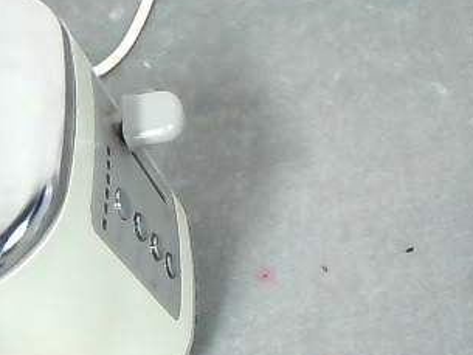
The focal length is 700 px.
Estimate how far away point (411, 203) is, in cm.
43.5
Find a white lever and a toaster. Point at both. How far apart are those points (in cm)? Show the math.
White lever: pixel (152, 115), depth ≈ 32.1 cm
Toaster: pixel (11, 284), depth ≈ 25.2 cm
Offset in the image plane ≈ 8.1 cm
Depth offset = 32.1 - 25.2 = 6.9 cm
Straight-line distance = sqrt(offset in the image plane^2 + depth offset^2) = sqrt(8.1^2 + 6.9^2) = 10.6 cm
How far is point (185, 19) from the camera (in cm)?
53.5
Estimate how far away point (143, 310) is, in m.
0.329
